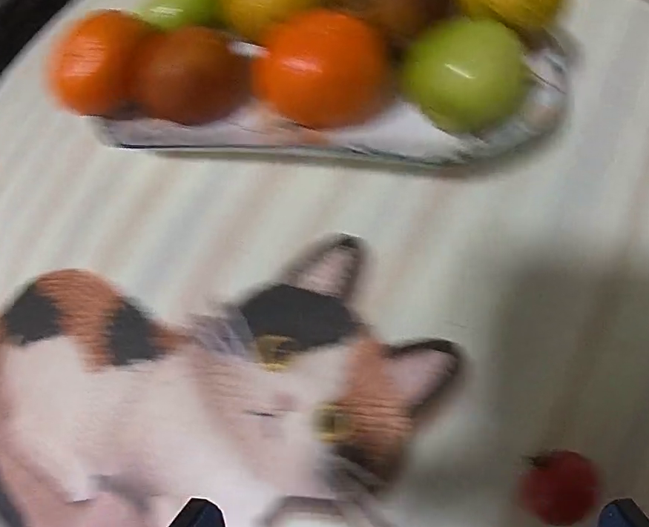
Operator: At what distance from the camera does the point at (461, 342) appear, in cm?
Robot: 18.8 centimeters
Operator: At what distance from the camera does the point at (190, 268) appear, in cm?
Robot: 22.3 centimeters
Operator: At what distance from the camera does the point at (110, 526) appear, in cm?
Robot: 18.1 centimeters
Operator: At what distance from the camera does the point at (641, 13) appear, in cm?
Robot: 26.3 centimeters
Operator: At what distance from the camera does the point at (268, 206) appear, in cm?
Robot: 22.8 centimeters
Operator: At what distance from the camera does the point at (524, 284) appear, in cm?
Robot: 19.3 centimeters
